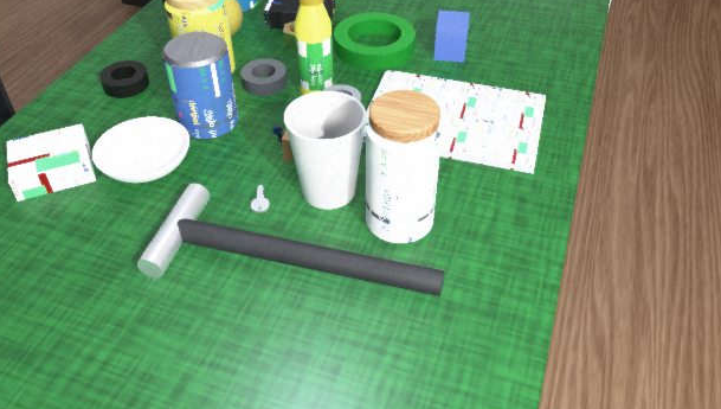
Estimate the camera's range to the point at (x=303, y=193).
739 millimeters
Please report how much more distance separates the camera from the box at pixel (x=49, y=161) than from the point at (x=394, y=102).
124 millimeters
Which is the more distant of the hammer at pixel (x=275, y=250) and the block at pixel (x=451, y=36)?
The block
